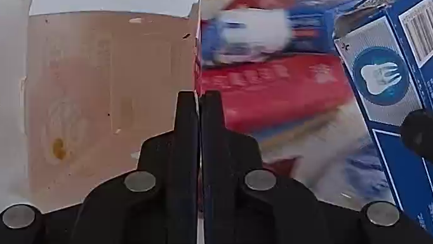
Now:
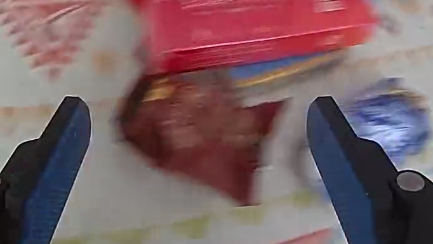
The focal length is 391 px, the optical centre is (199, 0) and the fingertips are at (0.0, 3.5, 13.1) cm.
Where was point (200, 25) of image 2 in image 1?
[229, 102]
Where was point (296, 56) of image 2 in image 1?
[300, 119]
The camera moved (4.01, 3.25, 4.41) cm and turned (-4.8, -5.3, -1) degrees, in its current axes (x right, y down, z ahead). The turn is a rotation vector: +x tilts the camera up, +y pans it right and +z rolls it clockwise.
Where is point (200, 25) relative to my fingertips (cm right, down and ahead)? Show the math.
Same point in image 1: (229, 102)
Lens distortion: small
Corrected for the turn = (229, 102) rotated by (4.8, 5.3, 1) degrees = (263, 69)
Parallax in x = 263 − 200 = 63 px
Pixels from centre = 263 − 199 = 64 px
Depth = (focal length × move right − pixels from centre × move ahead) / parallax = (391 × 4.01 − 64 × 4.41) / 63 = (1567.91 − 282.24) / 63 = 1285.67 / 63 = 20.4 cm
Right of the camera = (x − centre x) × depth / focal length = (200 − 199) × 20.4 / 391 = 0.1 cm
Down from the camera = (y − centre y) × depth / focal length = (25 − 0) × 20.4 / 391 = 1.3 cm
Offset = (right, down, depth) − fingertips = (0.1, 1.3, 20.4) − (0.0, 3.5, 13.1) = (0.1, -2.2, 7.3) cm
Between the fingers? no
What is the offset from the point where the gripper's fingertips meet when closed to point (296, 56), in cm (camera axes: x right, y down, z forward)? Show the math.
Same point in image 1: (300, 119)
Lens distortion: too large to triangulate
Estimated depth ≈ 21.8 cm
Right of the camera ≈ 5.6 cm
Down from the camera ≈ 3.2 cm
Offset = (right, down, depth) − fingertips = (5.6, 3.2, 21.8) − (0.0, 3.5, 13.1) = (5.6, -0.3, 8.7) cm
Between the fingers? no
